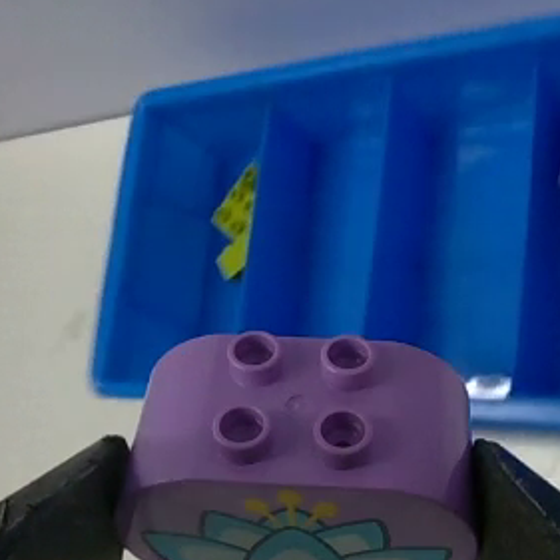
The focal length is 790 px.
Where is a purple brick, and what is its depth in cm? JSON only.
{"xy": [301, 465], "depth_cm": 12.4}
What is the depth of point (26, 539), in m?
0.099
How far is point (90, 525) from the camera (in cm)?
12.5
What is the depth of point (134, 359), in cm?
49.7
